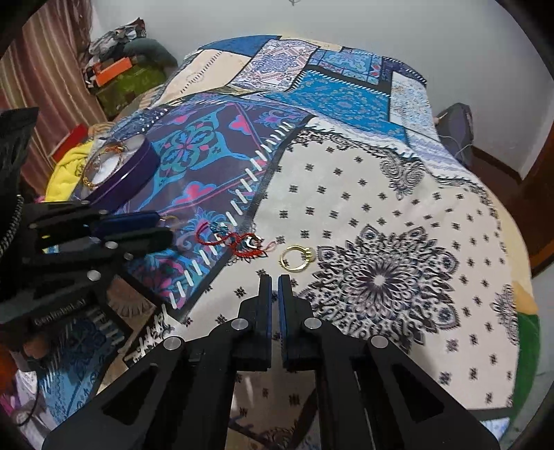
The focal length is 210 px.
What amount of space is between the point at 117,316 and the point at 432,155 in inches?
15.92

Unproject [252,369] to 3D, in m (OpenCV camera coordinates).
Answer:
(-0.006, 0.050, 0.065)

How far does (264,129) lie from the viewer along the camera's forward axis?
20.1 cm

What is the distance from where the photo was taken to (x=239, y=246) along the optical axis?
0.522 ft

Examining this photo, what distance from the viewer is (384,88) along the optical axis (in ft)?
1.277

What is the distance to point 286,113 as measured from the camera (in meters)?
0.223

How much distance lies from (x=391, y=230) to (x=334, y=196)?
0.052 m

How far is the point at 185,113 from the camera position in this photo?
0.239 meters

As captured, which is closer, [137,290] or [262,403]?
[262,403]

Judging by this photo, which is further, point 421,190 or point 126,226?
point 421,190

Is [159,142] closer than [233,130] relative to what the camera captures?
No

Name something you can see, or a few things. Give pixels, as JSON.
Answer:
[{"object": "yellow blanket", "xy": [68, 172]}, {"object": "dark bag", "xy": [456, 121]}]

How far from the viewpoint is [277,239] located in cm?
16.0

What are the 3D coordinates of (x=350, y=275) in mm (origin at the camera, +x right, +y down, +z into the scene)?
(51, 29, 127)

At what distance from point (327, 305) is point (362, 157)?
12.8 centimetres

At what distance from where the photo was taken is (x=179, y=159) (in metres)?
0.198

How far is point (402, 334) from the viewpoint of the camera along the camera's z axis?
0.081 meters

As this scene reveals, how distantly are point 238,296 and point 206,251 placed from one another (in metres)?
0.045
